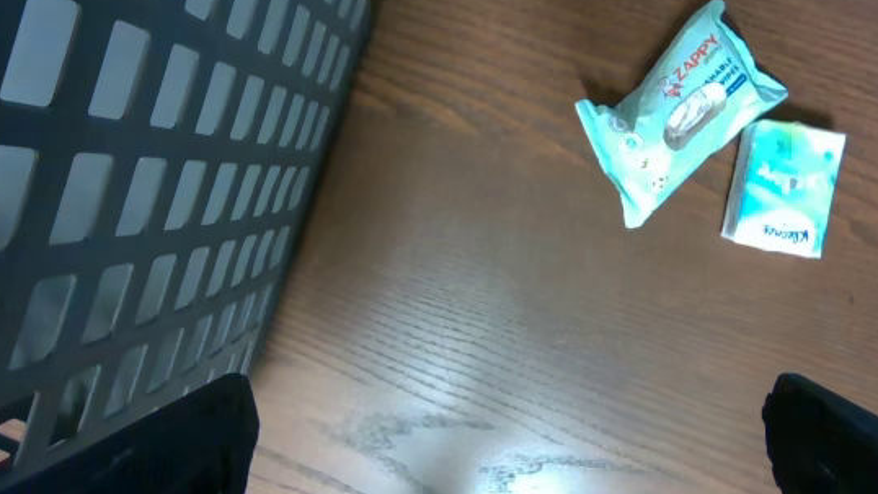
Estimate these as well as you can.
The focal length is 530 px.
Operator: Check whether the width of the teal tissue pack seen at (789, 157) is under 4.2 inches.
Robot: Yep
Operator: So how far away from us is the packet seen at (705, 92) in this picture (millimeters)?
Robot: 297 millimeters
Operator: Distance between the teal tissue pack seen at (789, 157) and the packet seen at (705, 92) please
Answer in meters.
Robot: 0.063 meters
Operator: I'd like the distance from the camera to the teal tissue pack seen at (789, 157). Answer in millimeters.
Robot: 304 millimeters
